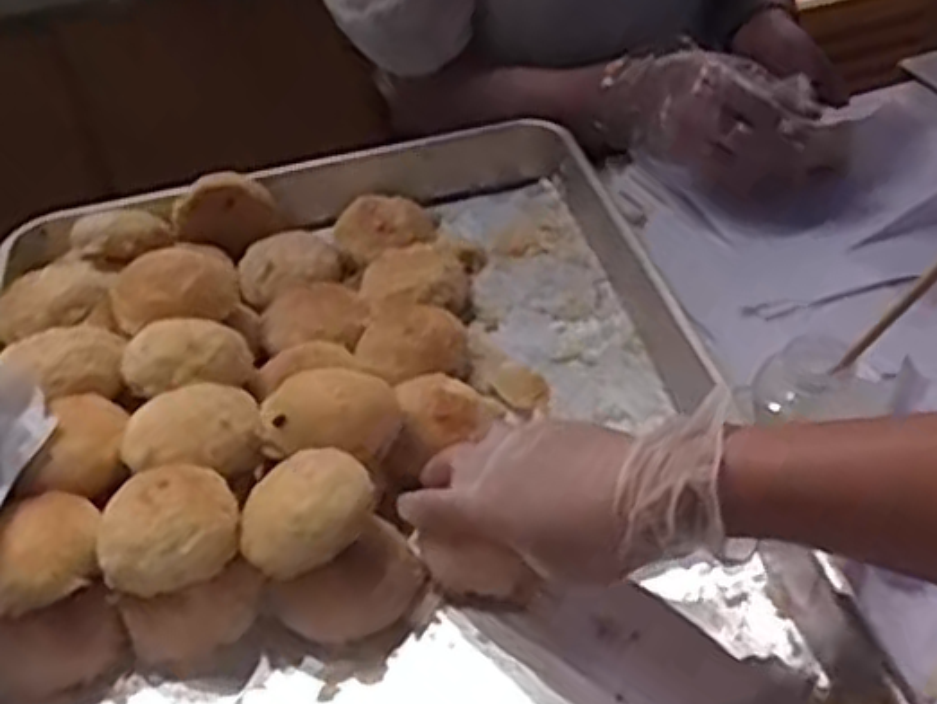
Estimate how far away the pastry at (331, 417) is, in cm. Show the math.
Edges: (260, 417), (402, 417)
Physical span ≈ 7.4 cm
Span in the image = 402 - 260 = 142 px
Focal length ≈ 1140 px
Distance = focal length × physical span / span in the image = 1140 × 7.4 / 142 = 59.4 cm
